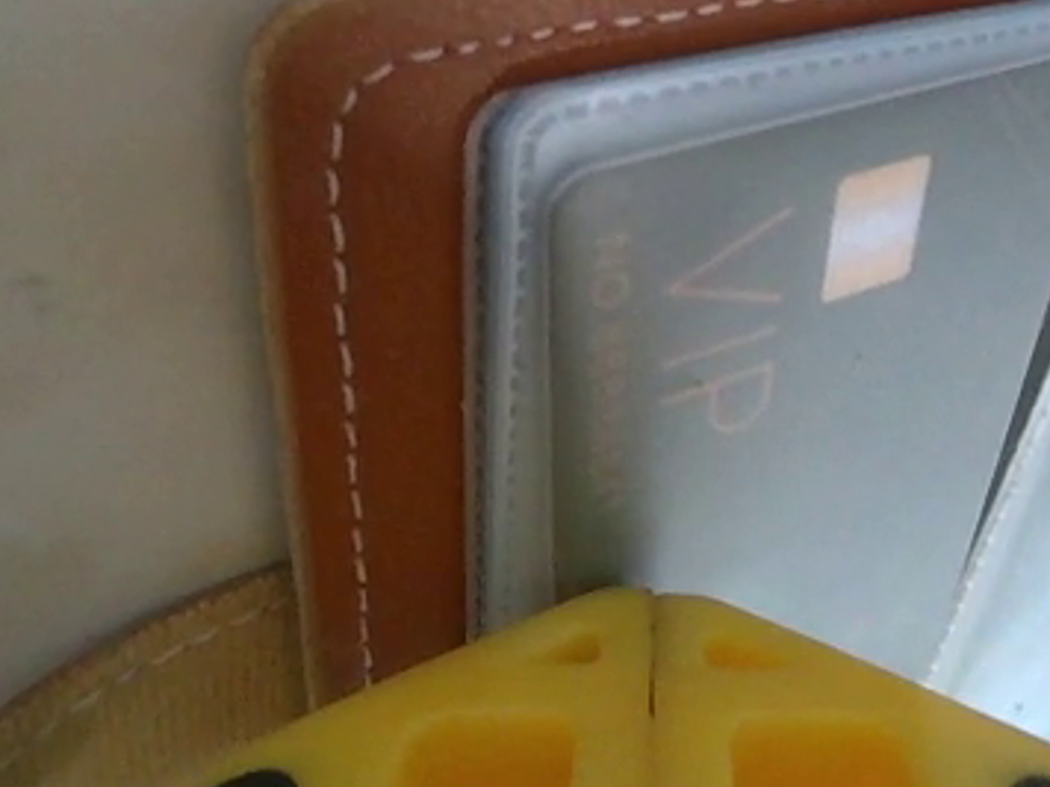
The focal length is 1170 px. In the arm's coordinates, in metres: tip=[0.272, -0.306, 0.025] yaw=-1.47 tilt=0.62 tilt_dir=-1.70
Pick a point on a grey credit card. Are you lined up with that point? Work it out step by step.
Grey credit card: pixel (812, 366)
Going straight down, the gripper lands at: (587, 569)
Error right in the image ≈ 0.015 m
Error up in the image ≈ 0.023 m
Image right, in the arm's axes = (cos(yaw), sin(yaw)) = (cos(-1.47), sin(-1.47)) = (0.101, -0.995)
Image up, in the arm's axes = (-sin(yaw), cos(yaw)) = (0.995, 0.101)
Move = error right * image right + error up * image up = 0.015 * (0.101, -0.995) + 0.023 * (0.995, 0.101) = (0.024, -0.013) m
Goal = tip + move = (0.272, -0.306) + (0.024, -0.013) = (0.296, -0.319) m
Length of the move = sqrt(0.024^2 + (-0.013)^2) = 0.027 m
Lined up (within 0.02 m)? 0.027 >= 0.02, so no
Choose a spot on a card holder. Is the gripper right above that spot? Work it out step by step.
Card holder: pixel (384, 308)
Going straight down, the gripper lands at: (587, 569)
Error right in the image ≈ -0.015 m
Error up in the image ≈ 0.039 m
Image right, in the arm's axes = (cos(yaw), sin(yaw)) = (cos(-1.47), sin(-1.47)) = (0.101, -0.995)
Image up, in the arm's axes = (-sin(yaw), cos(yaw)) = (0.995, 0.101)
Move = error right * image right + error up * image up = -0.015 * (0.101, -0.995) + 0.039 * (0.995, 0.101) = (0.037, 0.019) m
Goal = tip + move = (0.272, -0.306) + (0.037, 0.019) = (0.309, -0.287) m
Length of the move = sqrt(0.037^2 + 0.019^2) = 0.042 m
Lined up (within 0.02 m)? 0.042 >= 0.02, so no
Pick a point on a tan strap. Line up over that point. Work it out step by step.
Tan strap: pixel (45, 764)
Going straight down, the gripper lands at: (587, 569)
Error right in the image ≈ -0.042 m
Error up in the image ≈ 0.010 m, after correcting for the viewing angle (in raw pixels, the point is below the landing spot)
Image right, in the arm's axes = (cos(yaw), sin(yaw)) = (cos(-1.47), sin(-1.47)) = (0.101, -0.995)
Image up, in the arm's axes = (-sin(yaw), cos(yaw)) = (0.995, 0.101)
Move = error right * image right + error up * image up = -0.042 * (0.101, -0.995) + 0.010 * (0.995, 0.101) = (0.006, 0.043) m
Goal = tip + move = (0.272, -0.306) + (0.006, 0.043) = (0.278, -0.263) m
Length of the move = sqrt(0.006^2 + 0.043^2) = 0.043 m
Lined up before moving (within 0.02 m)? 0.043 >= 0.02, so no
